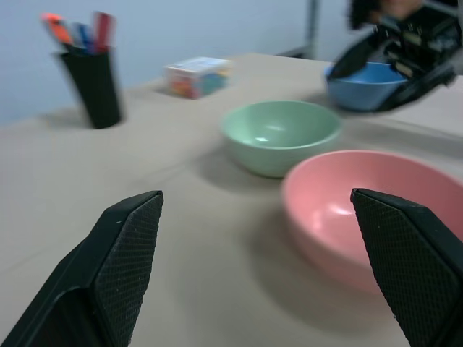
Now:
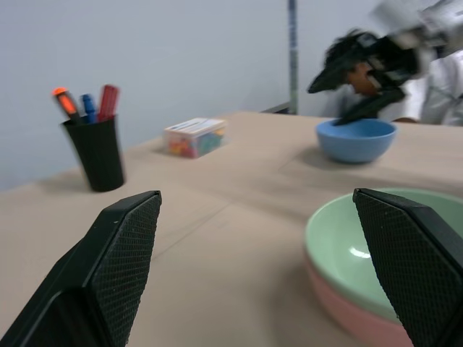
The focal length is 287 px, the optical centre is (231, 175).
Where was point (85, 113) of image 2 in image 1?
[83, 44]
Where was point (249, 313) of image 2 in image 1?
[232, 249]
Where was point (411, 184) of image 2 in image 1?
[418, 136]
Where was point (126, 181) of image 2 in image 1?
[127, 120]
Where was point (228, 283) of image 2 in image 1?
[215, 220]
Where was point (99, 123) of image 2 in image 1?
[96, 56]
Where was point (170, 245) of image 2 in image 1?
[163, 183]
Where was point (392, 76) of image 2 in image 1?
moved
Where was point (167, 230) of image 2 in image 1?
[162, 169]
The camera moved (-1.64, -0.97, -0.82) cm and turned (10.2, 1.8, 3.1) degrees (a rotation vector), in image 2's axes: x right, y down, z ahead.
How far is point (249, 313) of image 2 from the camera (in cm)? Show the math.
Match in image 1: (232, 249)
Lens distortion: small
Without the rotation = (232, 249) rotated by (-10.2, -1.8, -3.1) degrees = (228, 307)
Disparity in x = 228 − 249 = -21 px
Pixels from centre = 228 − 231 = -3 px
Depth = (focal length × move right − pixels from centre × move ahead) ÷ disparity = (287 × (-1.64) − (-3) × (-0.82)) ÷ (-21) = (-470.68 − 2.46) ÷ (-21) = -473.14 ÷ (-21) = 22.5 cm
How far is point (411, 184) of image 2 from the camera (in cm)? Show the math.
Match in image 1: (418, 136)
Lens distortion: small
Without the rotation = (418, 136) rotated by (-10.2, -1.8, -3.1) degrees = (403, 178)
Disparity in x = 403 − 411 = -8 px, too small to triangulate
Depth by eye ≈ 38.9 cm
